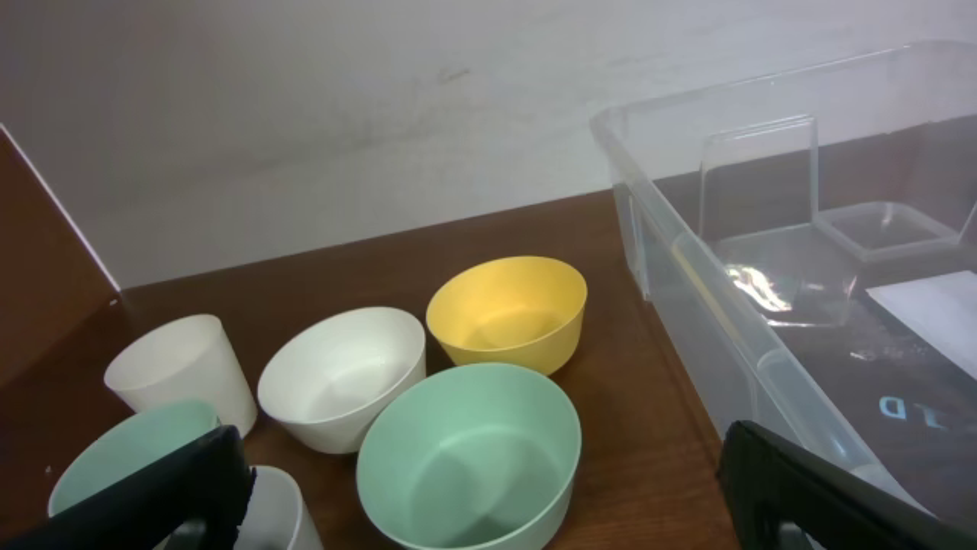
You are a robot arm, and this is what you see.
Input: From the wrist camera, does the round white cup at x=347, y=365 show up left or right of the gripper?
Output: left
Input: Along the approach vector, what's the offset from the TCP to the round white cup at x=347, y=365 (centimetres)? A rough figure will do.
Output: roughly 25 cm
Input: How far are the tips of the gripper jaws from the container at x=796, y=173 (centimetres)? A rough figure will do.
Output: roughly 45 cm
